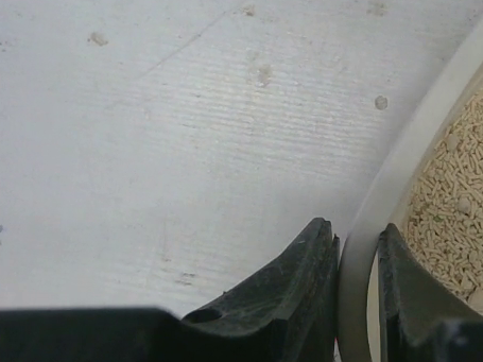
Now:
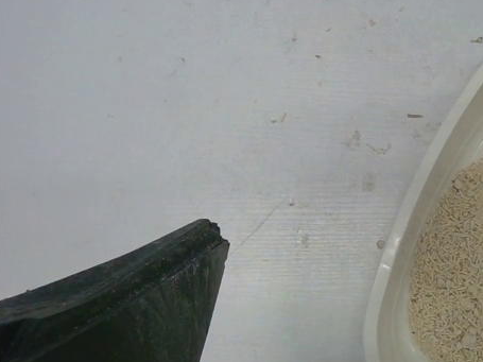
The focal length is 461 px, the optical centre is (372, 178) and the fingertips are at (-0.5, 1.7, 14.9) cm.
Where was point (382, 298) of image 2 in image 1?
[394, 204]
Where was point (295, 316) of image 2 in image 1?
[232, 188]
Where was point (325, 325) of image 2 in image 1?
[276, 208]
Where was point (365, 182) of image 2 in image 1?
[374, 0]
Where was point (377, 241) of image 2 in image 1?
[376, 97]
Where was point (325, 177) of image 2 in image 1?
out of view
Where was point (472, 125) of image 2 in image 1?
out of view
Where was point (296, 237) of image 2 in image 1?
[250, 67]
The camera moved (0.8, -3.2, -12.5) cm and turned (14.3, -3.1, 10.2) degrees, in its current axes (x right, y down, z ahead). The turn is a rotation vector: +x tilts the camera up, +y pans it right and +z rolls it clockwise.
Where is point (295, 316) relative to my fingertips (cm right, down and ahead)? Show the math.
In image 1: (232, 188)
Lens distortion: small
Corrected for the turn = (232, 188) rotated by (-14.3, 3.1, -10.2) degrees = (268, 328)
Parallax in x = 268 − 295 = -27 px
Pixels from centre = 268 − 372 = -104 px
Depth = (focal length × move right − pixels from centre × move ahead) / parallax = (461 × 0.8 − (-104) × (-12.5)) / (-27) = (368.8 − 1300) / (-27) = -931.2 / (-27) = 34.5 cm
Right of the camera = (x − centre x) × depth / focal length = (295 − 372) × 34.5 / 461 = -5.8 cm
Down from the camera = (y − centre y) × depth / focal length = (316 − 178) × 34.5 / 461 = 10.3 cm
From the fingertips = (right, down, depth) − fingertips = (-5.8, 10.3, 34.5) − (-0.5, 1.7, 14.9) = (-5.3, 8.6, 19.6) cm
Between the fingers? no
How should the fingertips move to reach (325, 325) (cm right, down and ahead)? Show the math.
In image 1: (276, 208)
Lens distortion: small
Corrected for the turn = (276, 208) rotated by (-14.3, 3.1, -10.2) degrees = (315, 342)
Parallax in y = 342 − 325 = 17 px
Pixels from centre = 342 − 178 = 164 px
Depth = (focal length × move down − pixels from centre × move ahead) / parallax = (461 × (-3.2) − 164 × (-12.5)) / 17 = (-1475.2 − (-2050)) / 17 = 574.8 / 17 = 33.8 cm
Right of the camera = (x − centre x) × depth / focal length = (325 − 372) × 33.8 / 461 = -3.4 cm
Down from the camera = (y − centre y) × depth / focal length = (325 − 178) × 33.8 / 461 = 10.8 cm
From the fingertips = (right, down, depth) − fingertips = (-3.4, 10.8, 33.8) − (-0.5, 1.7, 14.9) = (-2.9, 9.1, 18.9) cm
Between the fingers? no
